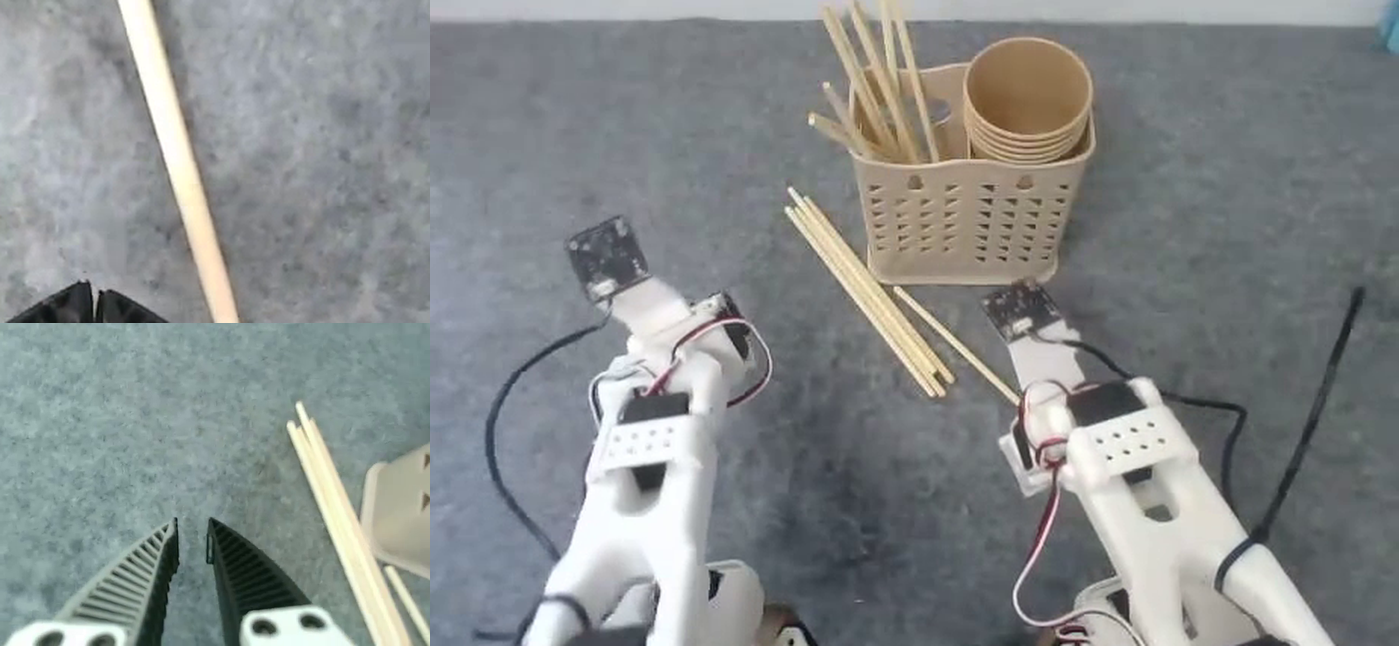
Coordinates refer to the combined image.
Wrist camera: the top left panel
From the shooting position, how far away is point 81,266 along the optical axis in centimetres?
13.0

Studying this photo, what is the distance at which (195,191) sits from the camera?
0.412 feet

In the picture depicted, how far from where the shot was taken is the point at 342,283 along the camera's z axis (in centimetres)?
13.8

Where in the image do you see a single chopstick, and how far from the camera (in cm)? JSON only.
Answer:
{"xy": [161, 109], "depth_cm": 12.1}

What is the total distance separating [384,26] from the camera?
0.126 metres

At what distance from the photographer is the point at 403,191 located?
134mm

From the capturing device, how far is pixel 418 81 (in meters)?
0.129

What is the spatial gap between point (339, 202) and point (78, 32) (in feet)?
0.205

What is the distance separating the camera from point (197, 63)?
0.123 metres

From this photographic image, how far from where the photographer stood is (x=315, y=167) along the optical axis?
13.1 cm

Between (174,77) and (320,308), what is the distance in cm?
6.0

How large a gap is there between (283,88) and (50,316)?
6.3cm

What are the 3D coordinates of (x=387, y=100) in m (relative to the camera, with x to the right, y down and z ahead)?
(0.033, -0.012, 0.129)

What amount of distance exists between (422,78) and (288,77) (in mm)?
26

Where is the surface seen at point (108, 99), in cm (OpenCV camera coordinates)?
(-2.1, -1.2, 12.2)
